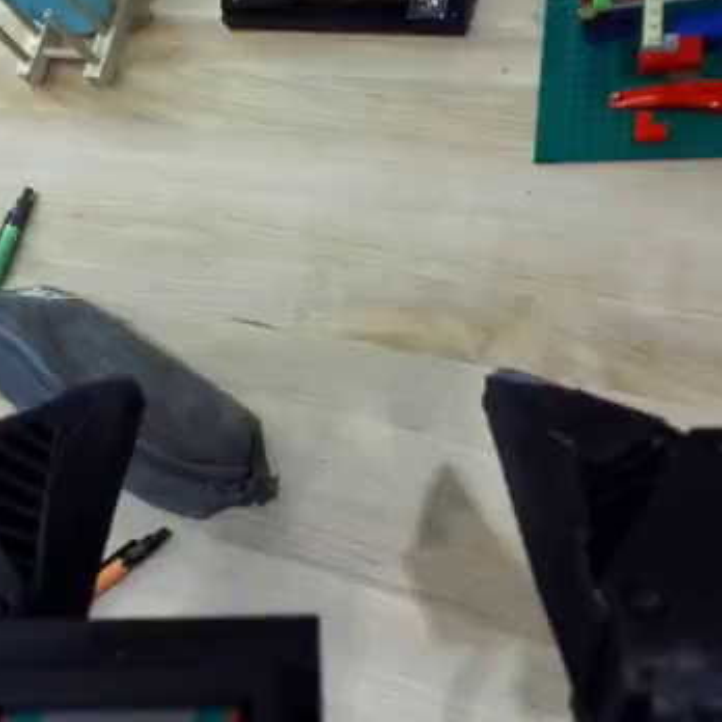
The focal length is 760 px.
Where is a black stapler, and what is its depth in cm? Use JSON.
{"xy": [415, 5], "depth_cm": 50.2}
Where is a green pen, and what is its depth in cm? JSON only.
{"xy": [15, 220], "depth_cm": 57.8}
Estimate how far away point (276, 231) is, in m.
0.508
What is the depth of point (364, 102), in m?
0.513
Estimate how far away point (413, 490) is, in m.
0.432
